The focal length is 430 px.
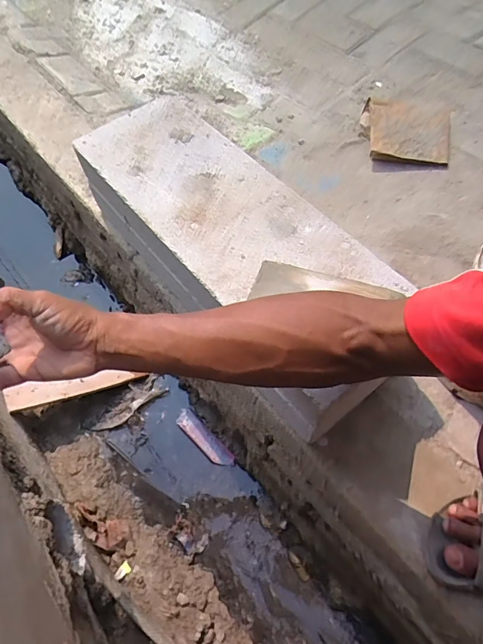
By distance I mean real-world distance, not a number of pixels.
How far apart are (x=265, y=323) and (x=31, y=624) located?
350 millimetres

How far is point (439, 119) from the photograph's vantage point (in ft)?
2.84

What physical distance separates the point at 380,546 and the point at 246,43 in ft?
3.75

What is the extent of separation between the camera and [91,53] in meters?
1.13

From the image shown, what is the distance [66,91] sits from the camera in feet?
3.29

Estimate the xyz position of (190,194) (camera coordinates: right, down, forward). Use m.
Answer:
(-0.073, -0.183, 0.615)

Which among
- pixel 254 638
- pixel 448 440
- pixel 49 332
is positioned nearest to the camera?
pixel 49 332

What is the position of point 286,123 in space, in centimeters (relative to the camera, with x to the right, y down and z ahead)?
(9.8, -43.3, 93.2)

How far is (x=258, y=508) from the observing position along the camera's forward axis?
848mm

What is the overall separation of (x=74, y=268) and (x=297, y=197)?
0.81 m

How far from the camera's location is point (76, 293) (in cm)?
112.8

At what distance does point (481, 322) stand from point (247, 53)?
105.6 centimetres

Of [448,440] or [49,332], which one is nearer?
[49,332]

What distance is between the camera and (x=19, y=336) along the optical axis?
0.40 m

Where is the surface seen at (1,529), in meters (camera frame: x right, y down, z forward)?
(-0.248, 0.215, 0.443)

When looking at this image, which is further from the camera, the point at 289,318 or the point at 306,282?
the point at 306,282

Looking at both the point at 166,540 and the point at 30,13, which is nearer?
the point at 166,540

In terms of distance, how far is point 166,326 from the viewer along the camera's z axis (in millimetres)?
386

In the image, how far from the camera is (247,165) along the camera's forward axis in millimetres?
635

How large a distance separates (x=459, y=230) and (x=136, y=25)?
1.03 meters

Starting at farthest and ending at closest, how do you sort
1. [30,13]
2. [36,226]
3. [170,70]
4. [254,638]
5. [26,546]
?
[36,226] > [30,13] > [170,70] > [254,638] > [26,546]

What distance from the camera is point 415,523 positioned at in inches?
20.51

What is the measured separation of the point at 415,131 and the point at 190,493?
2.810 ft
